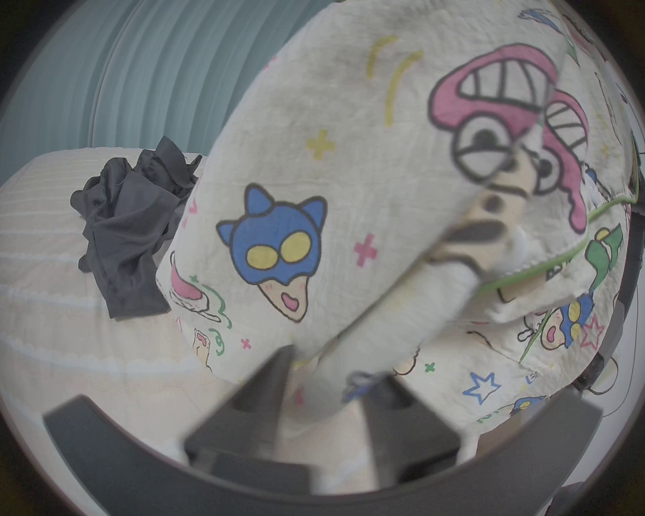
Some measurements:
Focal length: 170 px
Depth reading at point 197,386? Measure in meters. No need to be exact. approximately 0.12 m
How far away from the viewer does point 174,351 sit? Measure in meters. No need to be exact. approximately 0.13 m
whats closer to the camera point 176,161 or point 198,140 point 176,161
